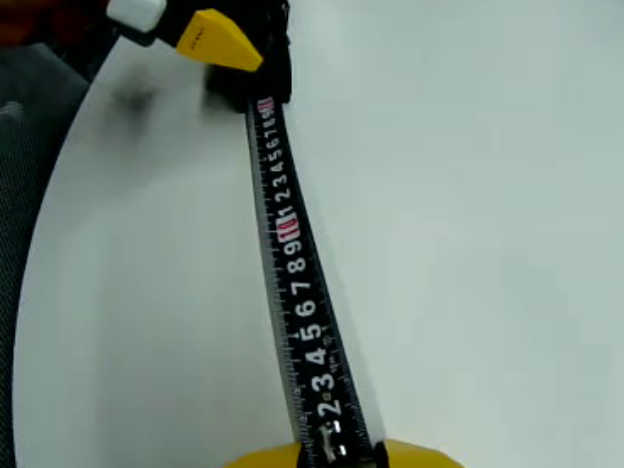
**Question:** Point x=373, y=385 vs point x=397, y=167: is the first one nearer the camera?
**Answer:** Yes.

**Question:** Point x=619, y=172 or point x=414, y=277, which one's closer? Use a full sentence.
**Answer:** Of point x=414, y=277 and point x=619, y=172, the one in front from the camera's view is point x=414, y=277.

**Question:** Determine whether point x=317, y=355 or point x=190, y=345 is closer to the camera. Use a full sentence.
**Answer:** Between point x=317, y=355 and point x=190, y=345, the one that comes first in depth is point x=317, y=355.

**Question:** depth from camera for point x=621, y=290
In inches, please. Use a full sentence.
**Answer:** Relative to the camera, point x=621, y=290 sits at a depth of 5.3 inches.

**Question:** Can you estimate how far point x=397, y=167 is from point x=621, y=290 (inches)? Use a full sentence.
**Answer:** Going straight from point x=621, y=290 to point x=397, y=167 covers 5.6 inches.

